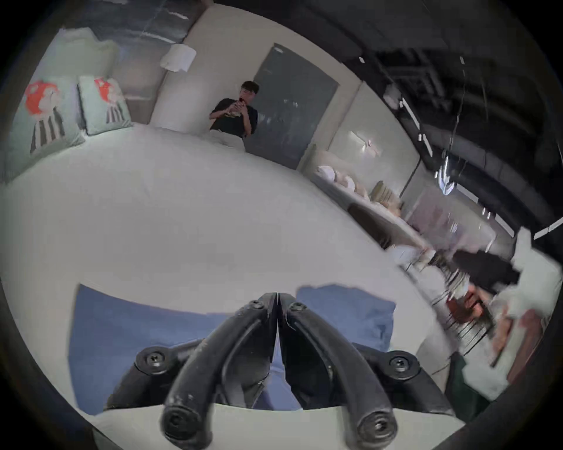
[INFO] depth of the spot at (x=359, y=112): 9.2 ft.
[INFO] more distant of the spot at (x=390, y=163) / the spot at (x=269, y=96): The spot at (x=390, y=163).
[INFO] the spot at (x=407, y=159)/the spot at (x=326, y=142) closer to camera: The spot at (x=326, y=142).
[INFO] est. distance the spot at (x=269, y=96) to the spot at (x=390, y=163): 11.9 ft.
